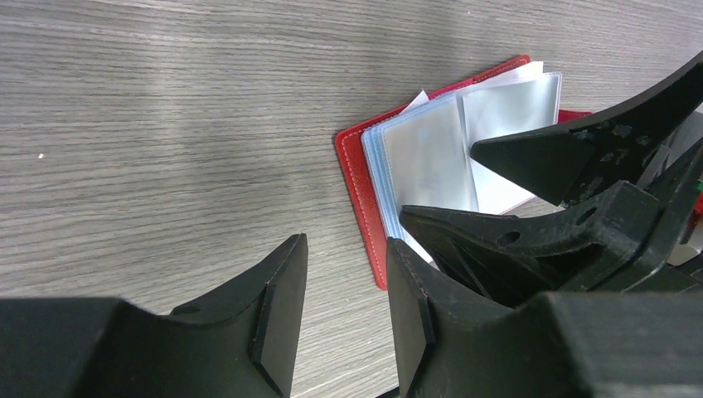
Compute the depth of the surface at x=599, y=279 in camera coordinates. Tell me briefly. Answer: 10.3 centimetres, roughly.
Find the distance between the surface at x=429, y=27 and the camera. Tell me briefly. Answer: It's about 20.3 centimetres away.
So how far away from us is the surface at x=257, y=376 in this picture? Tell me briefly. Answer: The camera is 7.1 centimetres from the surface at x=257, y=376.
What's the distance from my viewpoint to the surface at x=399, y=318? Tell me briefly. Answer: Roughly 10.6 centimetres.
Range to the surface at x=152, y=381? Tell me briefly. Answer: It's about 4.0 centimetres away.
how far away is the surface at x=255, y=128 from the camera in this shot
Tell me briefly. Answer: It's 16.6 centimetres away.
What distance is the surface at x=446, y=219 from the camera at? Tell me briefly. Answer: 16.7 centimetres from the camera.
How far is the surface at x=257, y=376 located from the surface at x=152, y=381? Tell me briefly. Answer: I get 3.5 centimetres.
